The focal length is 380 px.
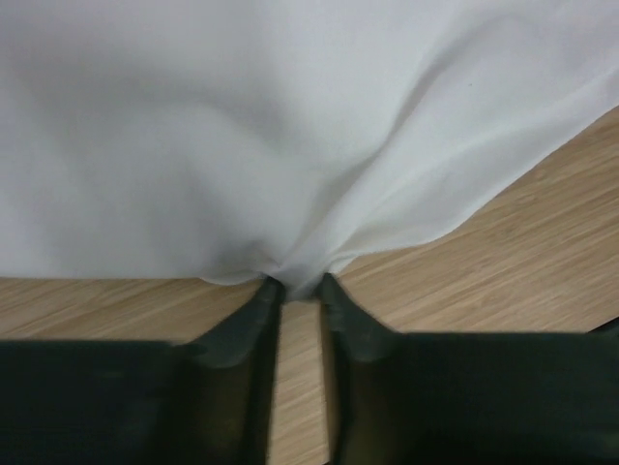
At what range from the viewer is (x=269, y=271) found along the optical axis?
0.467 ft

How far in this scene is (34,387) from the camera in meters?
0.031

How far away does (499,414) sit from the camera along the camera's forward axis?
1.21 inches

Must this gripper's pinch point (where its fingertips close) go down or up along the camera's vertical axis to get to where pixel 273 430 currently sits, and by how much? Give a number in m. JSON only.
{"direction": "down", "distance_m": 0.074}

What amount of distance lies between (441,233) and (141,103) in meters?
0.120

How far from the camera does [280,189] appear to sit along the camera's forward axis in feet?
0.448

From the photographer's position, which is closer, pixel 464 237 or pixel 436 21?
pixel 436 21

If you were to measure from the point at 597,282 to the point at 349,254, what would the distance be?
15.3cm

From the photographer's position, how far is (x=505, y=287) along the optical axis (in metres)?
0.187

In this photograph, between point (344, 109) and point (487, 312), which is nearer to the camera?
point (344, 109)

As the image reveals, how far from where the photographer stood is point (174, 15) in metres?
0.111

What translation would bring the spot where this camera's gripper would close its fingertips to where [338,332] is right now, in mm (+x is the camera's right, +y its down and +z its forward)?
(10, 5, -61)

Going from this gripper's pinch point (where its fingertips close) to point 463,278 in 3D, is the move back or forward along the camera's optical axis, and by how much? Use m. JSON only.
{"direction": "forward", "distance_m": 0.029}

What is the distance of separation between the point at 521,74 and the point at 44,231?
0.176 meters

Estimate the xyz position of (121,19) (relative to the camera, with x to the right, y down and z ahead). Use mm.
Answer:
(-54, -62, 108)

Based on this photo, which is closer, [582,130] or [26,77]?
[26,77]

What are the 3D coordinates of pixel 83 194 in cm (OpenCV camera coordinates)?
(-7.3, -1.3, 12.1)

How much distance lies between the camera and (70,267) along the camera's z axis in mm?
127

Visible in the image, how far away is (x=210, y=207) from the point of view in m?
0.132

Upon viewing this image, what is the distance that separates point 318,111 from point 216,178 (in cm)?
4.2

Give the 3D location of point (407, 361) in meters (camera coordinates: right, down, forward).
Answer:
(0.010, 0.013, 0.038)

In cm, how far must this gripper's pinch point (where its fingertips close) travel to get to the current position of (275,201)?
3.4

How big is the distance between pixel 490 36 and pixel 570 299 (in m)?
0.148

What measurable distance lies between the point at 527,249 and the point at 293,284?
0.119 m

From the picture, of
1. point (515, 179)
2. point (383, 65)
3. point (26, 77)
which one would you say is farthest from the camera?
point (515, 179)

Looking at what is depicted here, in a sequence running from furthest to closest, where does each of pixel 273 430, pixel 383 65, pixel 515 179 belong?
pixel 273 430, pixel 515 179, pixel 383 65

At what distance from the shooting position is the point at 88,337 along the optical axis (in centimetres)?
14.0
